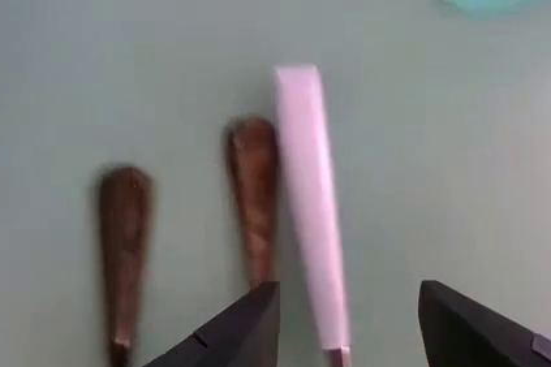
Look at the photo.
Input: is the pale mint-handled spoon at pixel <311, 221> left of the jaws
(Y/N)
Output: Y
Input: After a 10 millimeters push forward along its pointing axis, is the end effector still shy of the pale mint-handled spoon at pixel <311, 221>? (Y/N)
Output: Y
